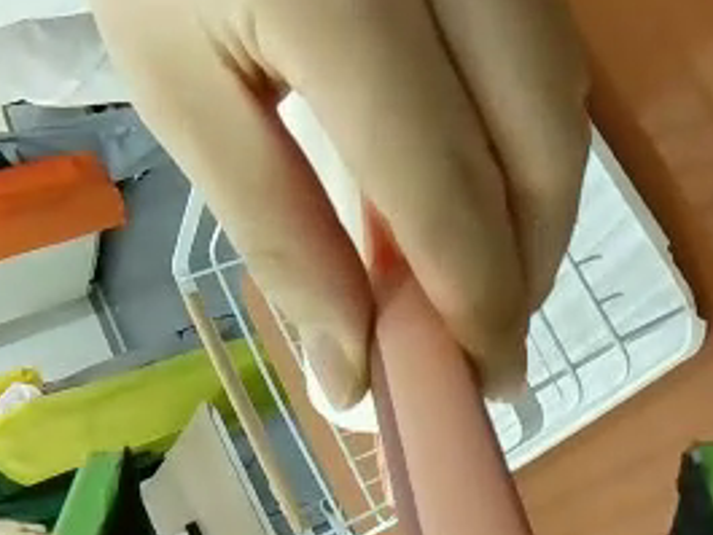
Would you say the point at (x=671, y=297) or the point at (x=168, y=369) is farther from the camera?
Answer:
the point at (x=168, y=369)
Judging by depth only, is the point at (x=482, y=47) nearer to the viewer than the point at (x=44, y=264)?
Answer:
yep
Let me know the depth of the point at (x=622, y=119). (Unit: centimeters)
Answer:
about 54.3 cm
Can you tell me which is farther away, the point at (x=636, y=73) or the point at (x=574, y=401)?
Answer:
the point at (x=574, y=401)
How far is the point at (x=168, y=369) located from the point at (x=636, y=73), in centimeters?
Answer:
about 238.9 cm
